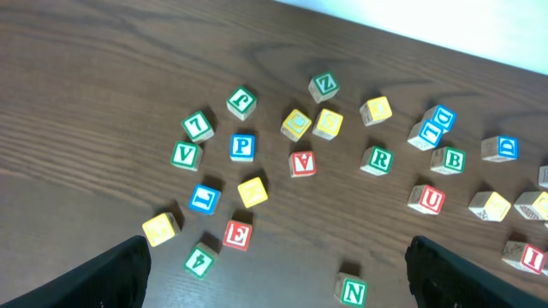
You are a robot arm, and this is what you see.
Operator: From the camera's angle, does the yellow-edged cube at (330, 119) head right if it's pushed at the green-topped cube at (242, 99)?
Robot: no
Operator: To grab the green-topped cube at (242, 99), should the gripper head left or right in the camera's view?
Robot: left
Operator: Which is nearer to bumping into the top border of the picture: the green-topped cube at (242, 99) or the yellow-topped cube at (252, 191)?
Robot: the green-topped cube
